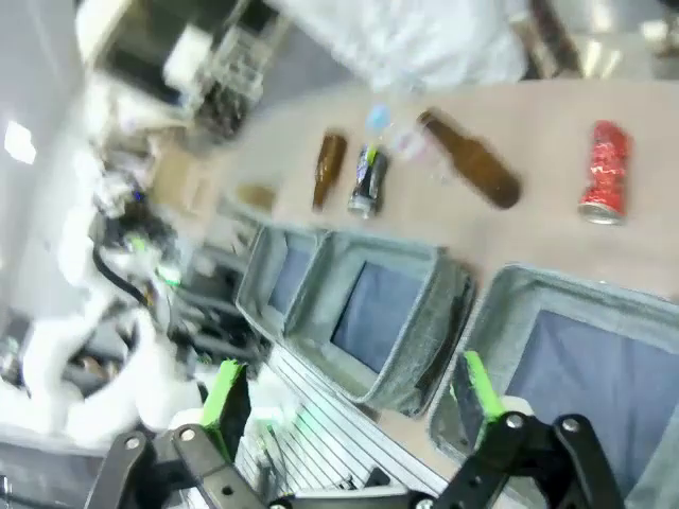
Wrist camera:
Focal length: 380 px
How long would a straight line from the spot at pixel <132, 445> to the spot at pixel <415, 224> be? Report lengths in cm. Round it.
About 60 cm apart.

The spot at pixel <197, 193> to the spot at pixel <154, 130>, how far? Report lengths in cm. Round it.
Looks like 239 cm.

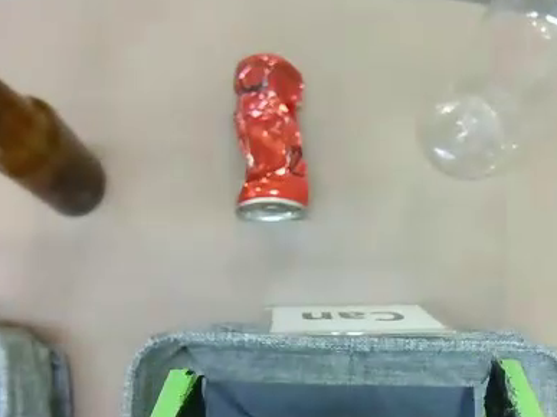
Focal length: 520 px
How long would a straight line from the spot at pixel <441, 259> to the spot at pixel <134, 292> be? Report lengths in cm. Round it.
About 24 cm apart.

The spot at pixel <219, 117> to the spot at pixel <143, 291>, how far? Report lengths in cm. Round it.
Looks like 15 cm.

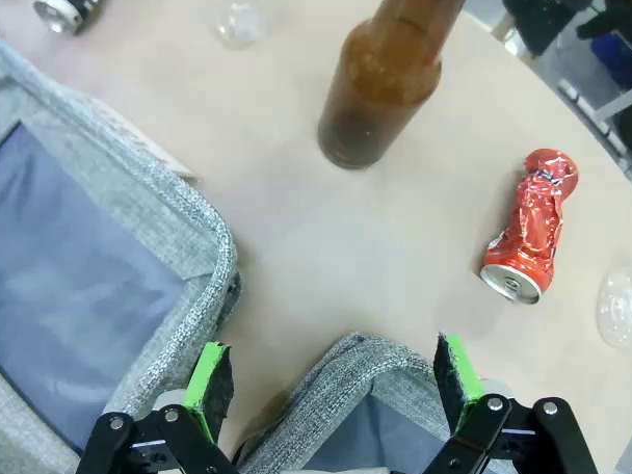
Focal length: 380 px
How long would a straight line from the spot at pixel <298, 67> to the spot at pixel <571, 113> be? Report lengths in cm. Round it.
About 29 cm apart.

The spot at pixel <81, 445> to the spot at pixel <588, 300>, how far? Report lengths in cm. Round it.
Looks like 46 cm.

